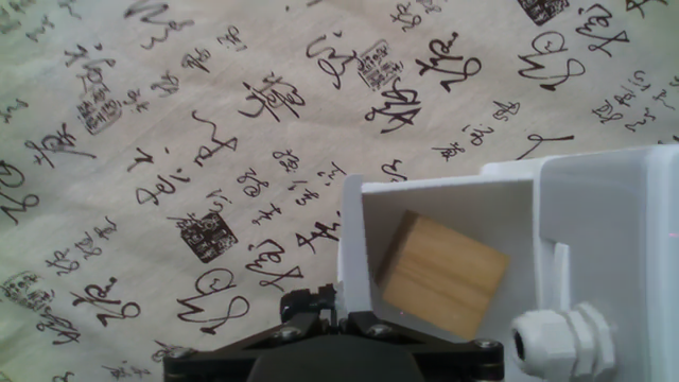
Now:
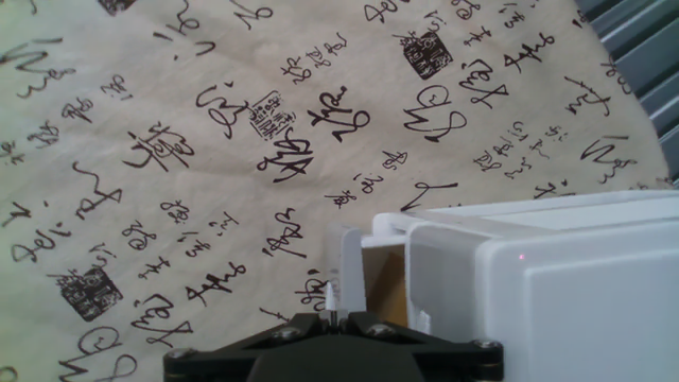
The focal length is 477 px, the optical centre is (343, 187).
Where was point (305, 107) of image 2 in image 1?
[413, 56]
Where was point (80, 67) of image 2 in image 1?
[198, 19]
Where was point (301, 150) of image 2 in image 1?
[409, 100]
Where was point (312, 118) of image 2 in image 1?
[420, 67]
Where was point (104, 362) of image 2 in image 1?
[219, 302]
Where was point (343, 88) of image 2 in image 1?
[454, 34]
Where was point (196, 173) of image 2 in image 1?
[306, 123]
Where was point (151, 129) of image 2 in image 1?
[265, 80]
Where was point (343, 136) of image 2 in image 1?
[451, 86]
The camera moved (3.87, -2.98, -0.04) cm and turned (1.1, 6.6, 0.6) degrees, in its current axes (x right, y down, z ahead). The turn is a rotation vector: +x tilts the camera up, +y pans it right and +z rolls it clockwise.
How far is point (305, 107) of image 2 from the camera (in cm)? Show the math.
In image 1: (413, 56)
Lens distortion: small
Without the rotation = (413, 56) rotated by (-1.1, -6.6, -0.6) degrees = (356, 67)
Parallax in x = 356 − 305 = 51 px
Pixels from centre = 356 − 343 = 13 px
Depth = (focal length × move right − pixels from centre × move ahead) / parallax = (477 × 3.87 − 13 × (-0.04)) / 51 = (1845.99 − (-0.52)) / 51 = 1846.51 / 51 = 36.2 cm
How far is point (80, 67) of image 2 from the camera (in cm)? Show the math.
In image 1: (198, 19)
Lens distortion: small
Without the rotation = (198, 19) rotated by (-1.1, -6.6, -0.6) degrees = (135, 24)
Parallax in x = 135 − 80 = 55 px
Pixels from centre = 135 − 343 = -208 px
Depth = (focal length × move right − pixels from centre × move ahead) / parallax = (477 × 3.87 − (-208) × (-0.04)) / 55 = (1845.99 − 8.32) / 55 = 1837.67 / 55 = 33.4 cm
